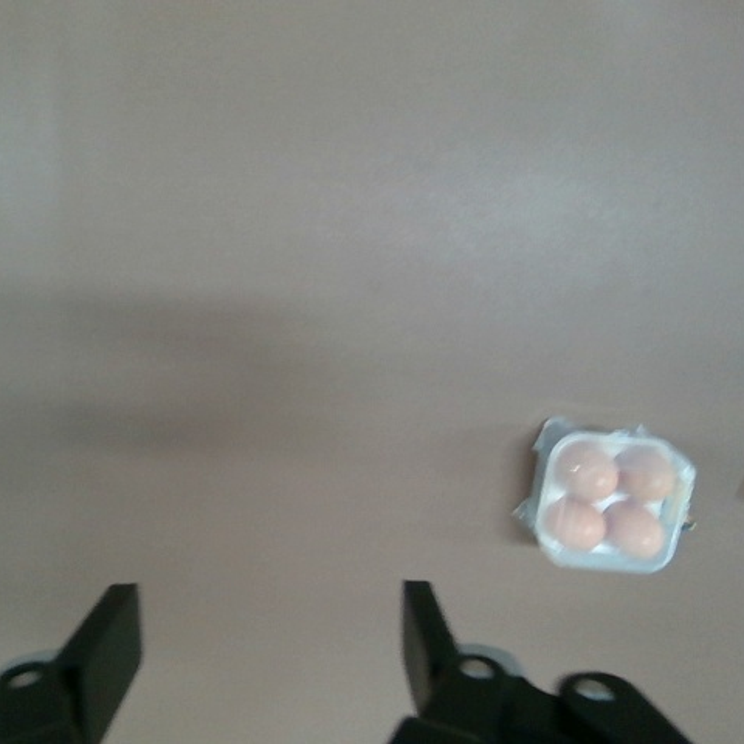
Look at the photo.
To line up with the box seen at (x=592, y=561), the gripper must shift right.
To be level with the box seen at (x=592, y=561), the gripper must still advance 292 millimetres.
